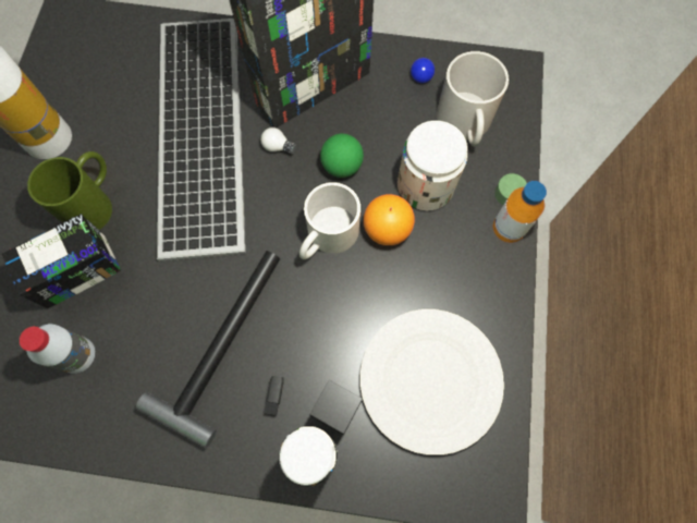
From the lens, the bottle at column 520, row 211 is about 77.4 cm away.
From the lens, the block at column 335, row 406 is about 73.4 cm away.
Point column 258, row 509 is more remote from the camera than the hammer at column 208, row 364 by 61.3 cm.
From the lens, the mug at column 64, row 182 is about 84.5 cm away.
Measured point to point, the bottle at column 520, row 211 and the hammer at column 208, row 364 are 47.7 cm apart.
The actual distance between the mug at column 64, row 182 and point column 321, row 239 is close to 39.8 cm.
